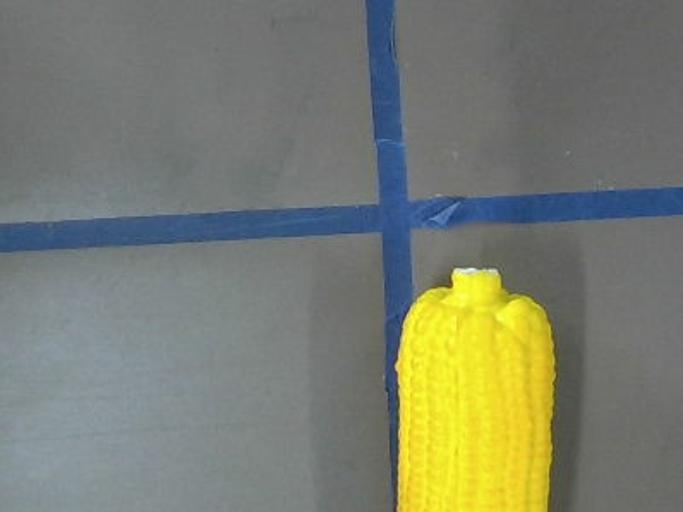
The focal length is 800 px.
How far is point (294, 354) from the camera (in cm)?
28.0
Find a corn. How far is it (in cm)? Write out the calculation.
Pixel: (476, 358)
Endpoints: (398, 464), (550, 464)
Apparent size = 550 - 398 = 152 px
Real size ≈ 4.8 cm
Depth = focal length · real size / apparent size = 800 · 4.8 / 152 = 25.3 cm
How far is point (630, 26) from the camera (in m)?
0.267
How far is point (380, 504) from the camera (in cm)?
28.9
